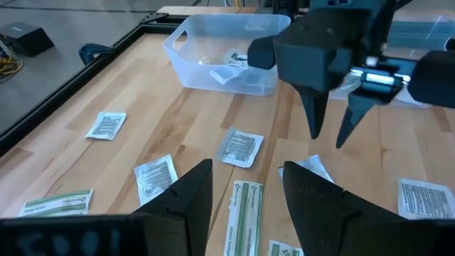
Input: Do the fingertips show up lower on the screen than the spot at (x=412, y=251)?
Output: No.
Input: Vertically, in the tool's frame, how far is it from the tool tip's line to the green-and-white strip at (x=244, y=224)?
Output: Down by 12.5 cm.
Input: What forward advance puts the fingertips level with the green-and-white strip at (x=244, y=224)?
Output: About 10.2 cm.
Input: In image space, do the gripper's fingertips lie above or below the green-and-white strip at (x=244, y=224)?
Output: Above.
